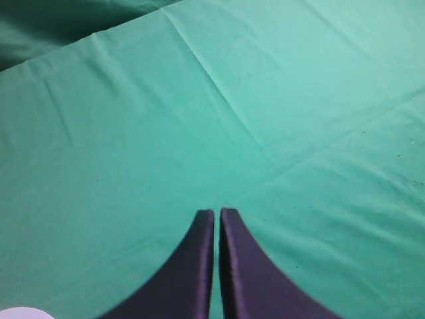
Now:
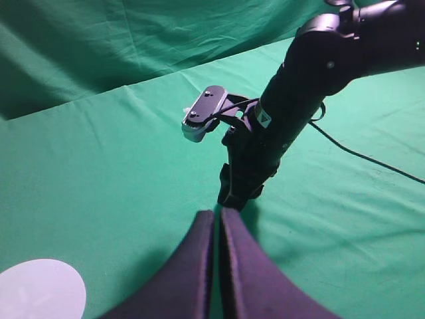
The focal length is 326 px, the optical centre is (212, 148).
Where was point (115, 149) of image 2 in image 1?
[88, 142]
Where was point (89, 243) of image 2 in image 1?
[67, 281]
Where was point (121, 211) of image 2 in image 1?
[101, 235]
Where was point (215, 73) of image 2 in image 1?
[208, 13]
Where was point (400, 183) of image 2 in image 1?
out of view
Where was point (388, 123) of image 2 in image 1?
[422, 105]
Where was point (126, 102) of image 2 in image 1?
[96, 65]
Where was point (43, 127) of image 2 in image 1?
out of view
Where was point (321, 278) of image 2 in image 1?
out of view
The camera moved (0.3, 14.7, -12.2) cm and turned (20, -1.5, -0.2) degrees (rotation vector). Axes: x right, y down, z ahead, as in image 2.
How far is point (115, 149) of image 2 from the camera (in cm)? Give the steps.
In image 1: (88, 142)
Lens distortion: small
Without the rotation = (88, 142) rotated by (-20, 1.5, 0.2) degrees = (91, 259)
Parallax in y = 259 - 149 = 110 px
Pixels from centre = 259 - 148 = 111 px
Depth = (focal length * move down - pixels from centre * move ahead) / parallax = (326 * 14.7 - 111 * (-12.2)) / 110 = (4792.2 - (-1354.2)) / 110 = 6146.4 / 110 = 55.9 cm
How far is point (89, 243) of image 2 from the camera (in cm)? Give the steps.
In image 1: (67, 281)
Lens distortion: small
Without the rotation = (67, 281) rotated by (-20, 1.5, 0.2) degrees = (42, 440)
Parallax in y = 440 - 243 = 197 px
Pixels from centre = 440 - 148 = 292 px
Depth = (focal length * move down - pixels from centre * move ahead) / parallax = (326 * 14.7 - 292 * (-12.2)) / 197 = (4792.2 - (-3562.4)) / 197 = 8354.6 / 197 = 42.4 cm
